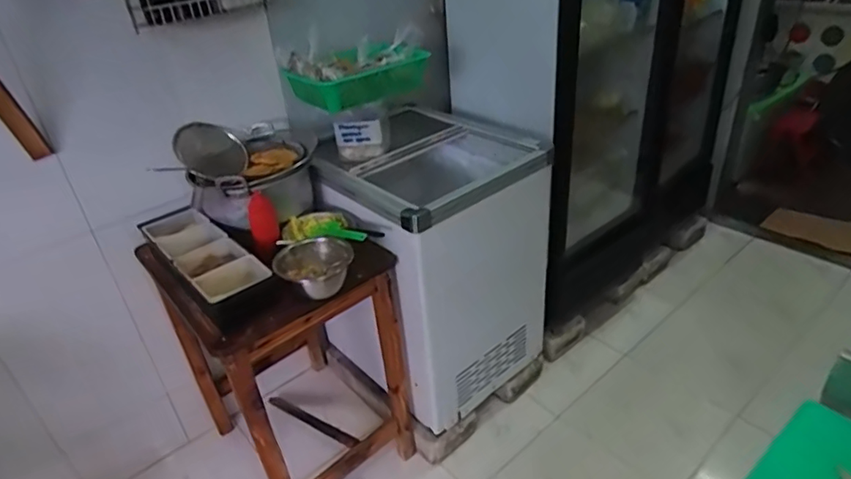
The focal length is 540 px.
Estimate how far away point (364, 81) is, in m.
1.381
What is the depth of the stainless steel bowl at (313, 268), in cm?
122.3
